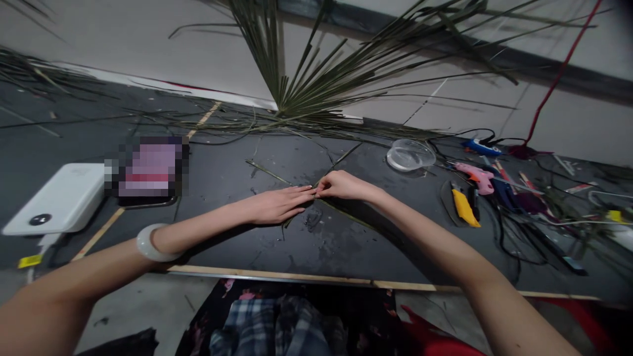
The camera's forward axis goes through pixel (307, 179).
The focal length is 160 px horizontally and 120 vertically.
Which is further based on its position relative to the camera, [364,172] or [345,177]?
[364,172]

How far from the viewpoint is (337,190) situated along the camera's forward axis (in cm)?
27.6

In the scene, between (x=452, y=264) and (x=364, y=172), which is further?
(x=364, y=172)

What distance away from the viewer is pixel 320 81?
0.387 metres

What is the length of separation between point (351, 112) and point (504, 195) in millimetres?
552

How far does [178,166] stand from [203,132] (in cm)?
13.5

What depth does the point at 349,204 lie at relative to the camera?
33.3 cm

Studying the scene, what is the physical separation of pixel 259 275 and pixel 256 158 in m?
0.296

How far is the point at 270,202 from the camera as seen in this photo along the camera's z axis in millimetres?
264

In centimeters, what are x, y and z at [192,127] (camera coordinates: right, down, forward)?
(-28.9, -17.4, 39.4)

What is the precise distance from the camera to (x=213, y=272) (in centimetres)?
23.5

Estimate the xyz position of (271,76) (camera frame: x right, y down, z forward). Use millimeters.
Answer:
(-85, -331, 378)

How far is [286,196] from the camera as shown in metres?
0.285

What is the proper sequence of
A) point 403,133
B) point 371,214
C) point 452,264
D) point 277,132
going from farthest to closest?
point 403,133 → point 277,132 → point 371,214 → point 452,264

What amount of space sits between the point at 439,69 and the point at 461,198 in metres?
0.433

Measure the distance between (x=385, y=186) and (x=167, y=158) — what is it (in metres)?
0.481

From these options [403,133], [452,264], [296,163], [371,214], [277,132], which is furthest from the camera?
[403,133]

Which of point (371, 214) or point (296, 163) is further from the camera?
point (296, 163)

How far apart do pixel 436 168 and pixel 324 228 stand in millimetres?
424

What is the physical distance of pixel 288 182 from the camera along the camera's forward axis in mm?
344

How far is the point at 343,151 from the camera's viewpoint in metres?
0.426

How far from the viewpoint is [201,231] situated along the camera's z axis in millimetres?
219

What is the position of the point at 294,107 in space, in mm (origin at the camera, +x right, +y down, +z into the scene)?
(-35, -268, 440)
